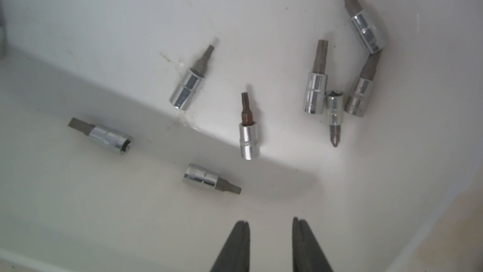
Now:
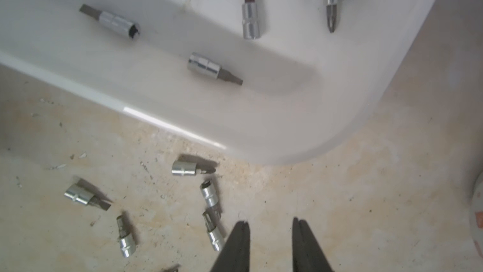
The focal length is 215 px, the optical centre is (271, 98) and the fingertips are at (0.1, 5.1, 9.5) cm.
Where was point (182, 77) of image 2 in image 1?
[177, 188]
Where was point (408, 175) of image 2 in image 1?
[412, 270]
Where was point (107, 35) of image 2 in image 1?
[97, 151]
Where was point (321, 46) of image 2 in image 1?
[323, 156]
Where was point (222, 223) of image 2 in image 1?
out of view
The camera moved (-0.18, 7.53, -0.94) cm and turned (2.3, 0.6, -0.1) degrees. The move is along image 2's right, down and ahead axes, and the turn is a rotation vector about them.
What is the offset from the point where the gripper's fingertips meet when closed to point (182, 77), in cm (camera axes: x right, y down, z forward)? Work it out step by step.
Match in image 1: (177, 188)
Lens distortion: small
Corrected for the turn = (177, 188) rotated by (-2.3, -0.6, 0.1) degrees = (172, 199)
Parallax in y = 199 - 77 = 122 px
Pixels from centre = 199 - 98 = 101 px
Depth = (focal length * move down - pixels from centre * move ahead) / parallax = (215 * 7.53 - 101 * (-0.94)) / 122 = (1618.95 - (-94.94)) / 122 = 1713.89 / 122 = 14.0 cm
Right of the camera = (x - centre x) * depth / focal length = (182 - 271) * 14.0 / 215 = -5.8 cm
Down from the camera = (y - centre y) * depth / focal length = (77 - 98) * 14.0 / 215 = -1.4 cm
Offset = (right, down, depth) - fingertips = (-5.8, -1.4, 14.0) - (0.1, 5.1, 9.5) = (-5.9, -6.5, 4.5) cm
Would closing now pinch that exact spot? no
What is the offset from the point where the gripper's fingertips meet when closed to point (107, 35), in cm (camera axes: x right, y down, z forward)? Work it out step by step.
Match in image 1: (97, 151)
Lens distortion: small
Corrected for the turn = (97, 151) rotated by (-2.3, -0.6, 0.1) degrees = (91, 160)
Parallax in y = 160 - 35 = 125 px
Pixels from centre = 160 - 98 = 62 px
Depth = (focal length * move down - pixels from centre * move ahead) / parallax = (215 * 7.53 - 62 * (-0.94)) / 125 = (1618.95 - (-58.28)) / 125 = 1677.23 / 125 = 13.4 cm
Right of the camera ~ -10.3 cm
Down from the camera ~ -3.7 cm
Offset = (right, down, depth) - fingertips = (-10.3, -3.7, 13.4) - (0.1, 5.1, 9.5) = (-10.4, -8.8, 3.9) cm
Would closing now pinch that exact spot? no
